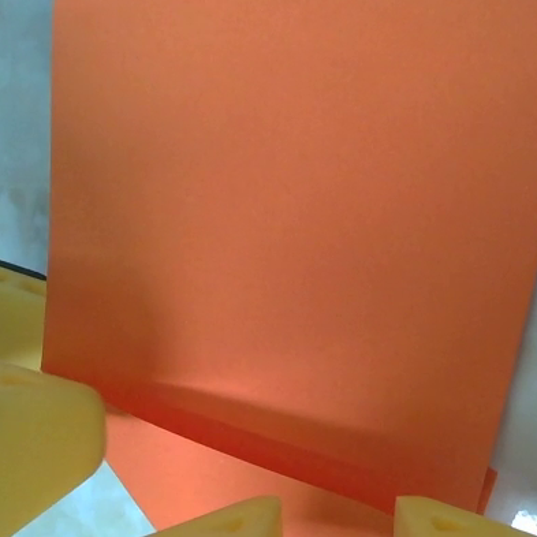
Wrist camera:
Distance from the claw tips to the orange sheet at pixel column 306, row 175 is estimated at 6.8 cm.
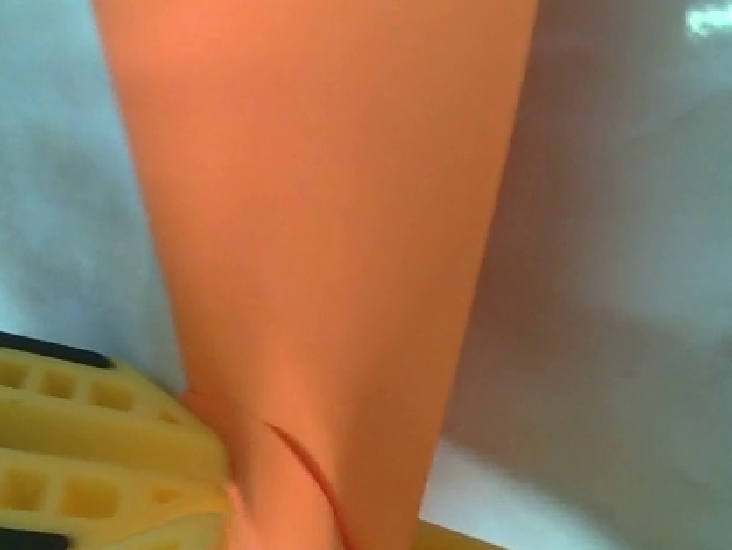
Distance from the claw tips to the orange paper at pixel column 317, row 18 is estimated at 7.2 cm.
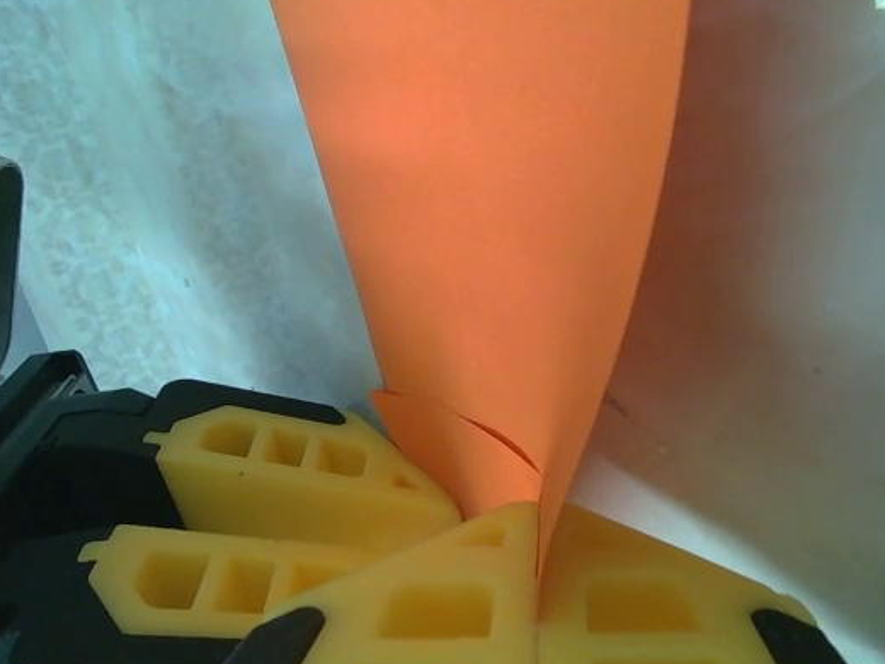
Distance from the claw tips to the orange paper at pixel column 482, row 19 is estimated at 7.0 cm.
